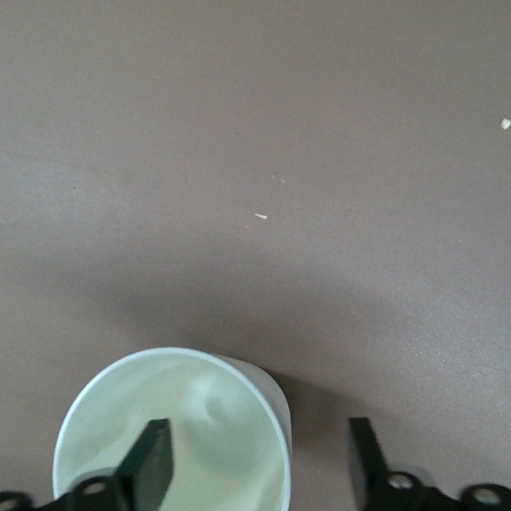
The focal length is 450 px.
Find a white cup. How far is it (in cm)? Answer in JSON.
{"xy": [228, 498], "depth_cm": 19.0}
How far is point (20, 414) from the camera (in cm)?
22.7
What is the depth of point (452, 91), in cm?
21.9
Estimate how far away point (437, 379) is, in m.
0.204
